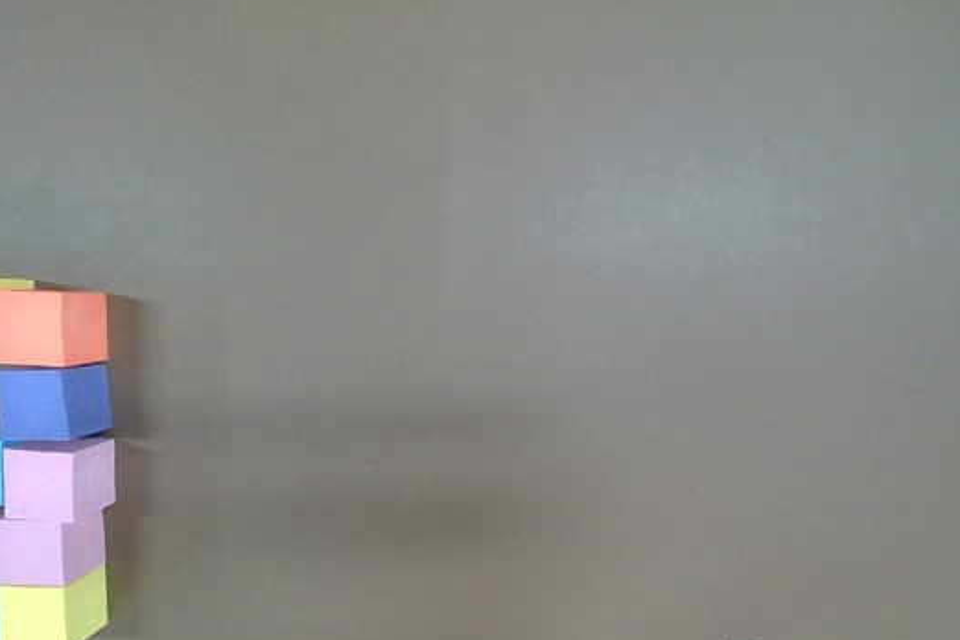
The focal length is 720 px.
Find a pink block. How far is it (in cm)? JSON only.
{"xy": [34, 554], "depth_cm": 61.2}
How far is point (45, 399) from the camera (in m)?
0.60
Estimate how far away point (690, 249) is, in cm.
63.7
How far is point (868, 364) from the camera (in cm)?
65.2
